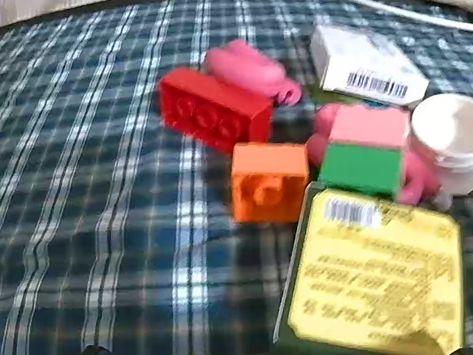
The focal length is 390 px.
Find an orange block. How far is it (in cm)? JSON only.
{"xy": [268, 174], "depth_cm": 15.5}
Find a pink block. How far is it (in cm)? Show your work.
Location: (356, 125)
Edges: (333, 122), (409, 129)
Span in pixels = sqrt((409 - 333)^2 + (129 - 122)^2) = 76 px
Actual span ≈ 3.2 cm
Depth = focal length * actual span / span in pixels = 390 * 3.2 / 76 = 16.4 cm
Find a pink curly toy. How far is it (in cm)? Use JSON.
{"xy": [237, 62], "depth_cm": 19.2}
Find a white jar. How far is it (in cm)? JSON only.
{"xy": [453, 131], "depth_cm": 19.0}
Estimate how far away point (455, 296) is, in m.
0.126
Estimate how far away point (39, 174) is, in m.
0.191
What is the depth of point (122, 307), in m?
0.147
